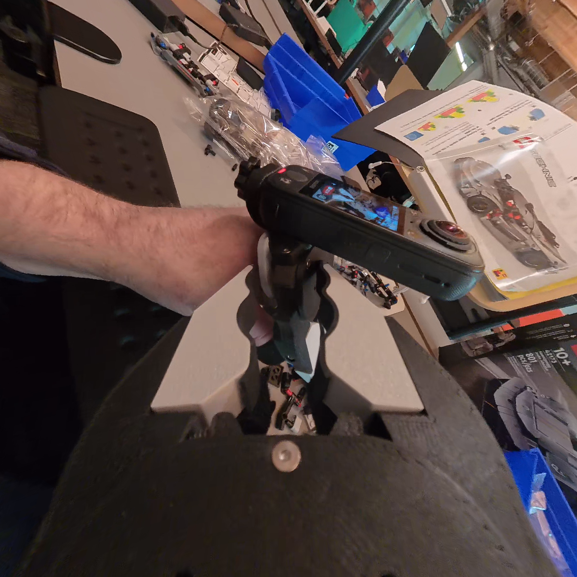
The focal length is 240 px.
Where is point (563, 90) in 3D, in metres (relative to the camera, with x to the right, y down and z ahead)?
(4.933, -3.559, 4.341)

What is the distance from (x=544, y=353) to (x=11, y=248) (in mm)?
684

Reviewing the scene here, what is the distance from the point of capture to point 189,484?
4.5 cm

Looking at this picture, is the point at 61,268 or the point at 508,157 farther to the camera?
the point at 508,157

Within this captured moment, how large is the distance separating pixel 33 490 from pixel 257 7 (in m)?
1.205

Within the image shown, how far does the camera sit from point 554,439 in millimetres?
426

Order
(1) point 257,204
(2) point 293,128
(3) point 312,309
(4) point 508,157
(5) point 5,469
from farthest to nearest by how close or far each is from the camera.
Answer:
1. (2) point 293,128
2. (4) point 508,157
3. (5) point 5,469
4. (3) point 312,309
5. (1) point 257,204

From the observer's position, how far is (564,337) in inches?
16.46

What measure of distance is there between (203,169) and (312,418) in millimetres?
346

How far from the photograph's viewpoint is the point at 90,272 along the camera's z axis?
0.140 metres

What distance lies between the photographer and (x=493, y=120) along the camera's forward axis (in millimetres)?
472

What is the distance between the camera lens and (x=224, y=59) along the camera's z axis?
51.9cm

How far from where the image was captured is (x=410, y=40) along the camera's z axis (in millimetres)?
4637

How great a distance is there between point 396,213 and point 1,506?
33.0 centimetres

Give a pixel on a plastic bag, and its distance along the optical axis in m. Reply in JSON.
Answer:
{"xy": [249, 131], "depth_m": 0.379}

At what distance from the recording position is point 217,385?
0.067 meters

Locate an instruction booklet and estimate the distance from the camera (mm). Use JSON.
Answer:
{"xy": [499, 187], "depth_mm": 394}

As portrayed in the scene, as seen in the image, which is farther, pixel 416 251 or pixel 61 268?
pixel 61 268

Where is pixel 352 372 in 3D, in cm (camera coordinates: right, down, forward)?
(1.9, 2.5, 7.1)
